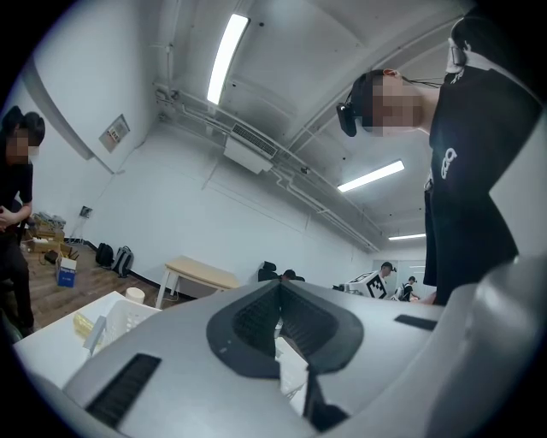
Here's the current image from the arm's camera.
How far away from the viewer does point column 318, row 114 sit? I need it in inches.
64.4 inches

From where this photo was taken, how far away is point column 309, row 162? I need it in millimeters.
3002 millimeters

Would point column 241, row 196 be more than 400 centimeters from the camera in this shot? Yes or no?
no

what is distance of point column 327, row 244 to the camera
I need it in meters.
3.768 meters

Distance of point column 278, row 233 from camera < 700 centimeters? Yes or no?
yes

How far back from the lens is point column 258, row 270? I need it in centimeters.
260.1 centimeters

